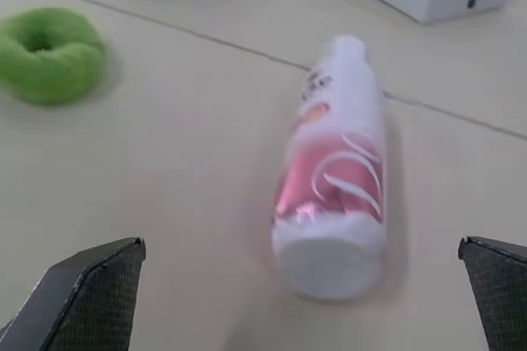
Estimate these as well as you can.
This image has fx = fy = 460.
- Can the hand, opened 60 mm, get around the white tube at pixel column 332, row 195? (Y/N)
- Y
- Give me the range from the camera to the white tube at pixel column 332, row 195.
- about 142 mm
